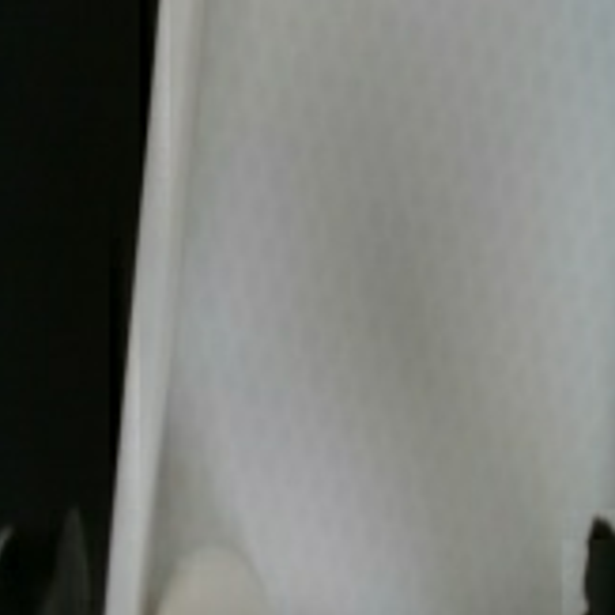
> Please tell me the depth of the tabletop at 398,224 as seen from the camera. No need to be exact. Spell it out.
sixteen centimetres
> How far off is the spot at pixel 9,28 from whoever took this picture? No need to be exact. Spell it out.
fifteen centimetres
> Along the viewing direction, how far away is the spot at pixel 122,496? No need to be exact. Spell it out.
sixteen centimetres
